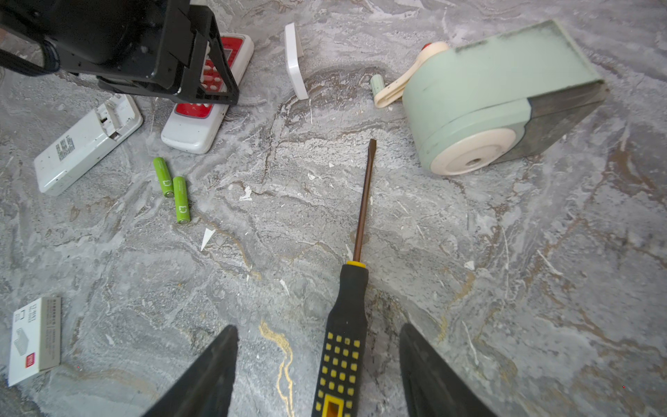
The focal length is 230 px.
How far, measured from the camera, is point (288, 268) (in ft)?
0.598

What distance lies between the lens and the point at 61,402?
190mm

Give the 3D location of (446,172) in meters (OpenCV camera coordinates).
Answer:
(0.088, -0.020, 0.158)

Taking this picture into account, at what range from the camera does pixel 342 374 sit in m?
0.131

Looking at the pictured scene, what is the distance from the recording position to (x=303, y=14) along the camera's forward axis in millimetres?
263

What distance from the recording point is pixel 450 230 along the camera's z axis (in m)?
0.165

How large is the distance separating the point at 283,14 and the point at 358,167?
207 mm

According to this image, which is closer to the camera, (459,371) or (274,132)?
(459,371)

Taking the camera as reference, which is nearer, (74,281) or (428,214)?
(428,214)

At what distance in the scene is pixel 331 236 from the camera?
7.17 inches

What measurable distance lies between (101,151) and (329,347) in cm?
30.6

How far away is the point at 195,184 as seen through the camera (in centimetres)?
22.6

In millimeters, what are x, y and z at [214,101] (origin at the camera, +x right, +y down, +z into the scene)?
(-89, -84, 203)

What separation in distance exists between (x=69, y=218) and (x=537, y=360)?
0.415 m

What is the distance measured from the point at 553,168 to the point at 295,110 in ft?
0.676

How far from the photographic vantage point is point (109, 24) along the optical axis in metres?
0.137

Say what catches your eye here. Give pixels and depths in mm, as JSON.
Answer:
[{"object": "screwdriver", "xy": [346, 325], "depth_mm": 140}]

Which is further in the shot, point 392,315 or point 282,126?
point 282,126
